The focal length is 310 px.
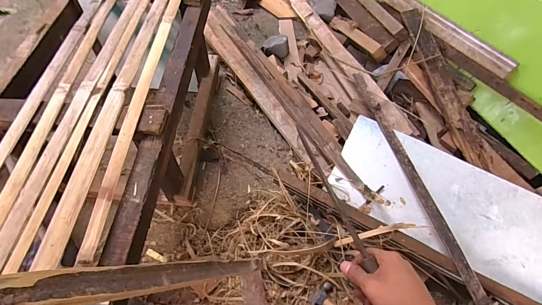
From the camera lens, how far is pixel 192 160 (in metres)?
0.899

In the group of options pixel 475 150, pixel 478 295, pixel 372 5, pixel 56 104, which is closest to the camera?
pixel 56 104

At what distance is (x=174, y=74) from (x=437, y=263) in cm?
76.3

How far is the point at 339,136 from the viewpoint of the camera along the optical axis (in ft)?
3.301

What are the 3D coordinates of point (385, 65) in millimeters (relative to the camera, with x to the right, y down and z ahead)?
(397, -302, 1062)

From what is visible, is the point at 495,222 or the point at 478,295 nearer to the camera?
the point at 478,295

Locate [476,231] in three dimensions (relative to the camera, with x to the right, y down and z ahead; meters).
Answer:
(0.545, 0.209, 0.813)

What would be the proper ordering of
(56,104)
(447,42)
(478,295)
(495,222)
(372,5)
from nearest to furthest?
(56,104) < (478,295) < (495,222) < (447,42) < (372,5)

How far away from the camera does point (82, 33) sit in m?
0.730

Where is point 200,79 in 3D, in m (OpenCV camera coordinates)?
(-0.241, -0.250, 1.054)

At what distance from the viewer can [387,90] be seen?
3.507 ft

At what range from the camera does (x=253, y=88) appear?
3.578 feet

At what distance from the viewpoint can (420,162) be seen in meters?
0.897

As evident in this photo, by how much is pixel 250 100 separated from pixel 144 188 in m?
0.626

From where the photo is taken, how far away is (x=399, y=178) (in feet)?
2.835

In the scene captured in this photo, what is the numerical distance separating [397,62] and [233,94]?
1.926 ft

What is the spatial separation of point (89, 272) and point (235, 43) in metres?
1.054

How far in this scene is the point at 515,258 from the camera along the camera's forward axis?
2.541 feet

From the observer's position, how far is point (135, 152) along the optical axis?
59.8 cm

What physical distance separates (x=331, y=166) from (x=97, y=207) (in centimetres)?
63.7

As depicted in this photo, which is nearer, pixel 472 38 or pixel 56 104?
pixel 56 104

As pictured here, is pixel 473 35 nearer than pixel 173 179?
No

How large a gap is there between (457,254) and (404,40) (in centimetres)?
70.6
